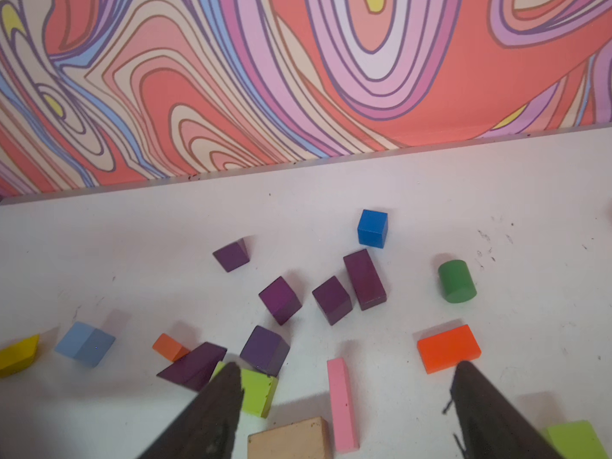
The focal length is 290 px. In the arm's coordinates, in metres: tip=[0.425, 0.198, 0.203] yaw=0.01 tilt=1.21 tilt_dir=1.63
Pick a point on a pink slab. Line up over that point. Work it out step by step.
Pink slab: pixel (347, 444)
Going straight down, the gripper lands at: (377, 450)
Offset right in the image ≈ -0.021 m
Offset up in the image ≈ 0.001 m
Image right, in the arm's axes = (cos(yaw), sin(yaw)) = (cos(0.01), sin(0.01)) = (1.000, 0.010)
Image up, in the arm's axes = (-sin(yaw), cos(yaw)) = (-0.010, 1.000)
Move = offset right × image right + offset up × image up = -0.021 × (1.000, 0.010) + 0.001 × (-0.010, 1.000) = (-0.021, 0.001) m
Goal = tip + move = (0.425, 0.198) + (-0.021, 0.001) = (0.404, 0.199) m
Distance to move = √((-0.021)² + 0.001²) = 0.021 m
Lined up to begin with (within 0.02 m)? 0.021 ≥ 0.02, so no
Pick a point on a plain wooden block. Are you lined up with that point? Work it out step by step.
Plain wooden block: pixel (292, 447)
Going straight down, the gripper lands at: (377, 450)
Offset right in the image ≈ -0.063 m
Offset up in the image ≈ 0.000 m
Image right, in the arm's axes = (cos(yaw), sin(yaw)) = (cos(0.01), sin(0.01)) = (1.000, 0.010)
Image up, in the arm's axes = (-sin(yaw), cos(yaw)) = (-0.010, 1.000)
Move = offset right × image right + offset up × image up = -0.063 × (1.000, 0.010) + 0.000 × (-0.010, 1.000) = (-0.063, -0.001) m
Goal = tip + move = (0.425, 0.198) + (-0.063, -0.001) = (0.362, 0.197) m
Distance to move = √((-0.063)² + (-0.001)²) = 0.063 m
Lined up (within 0.02 m)? 0.063 ≥ 0.02, so no
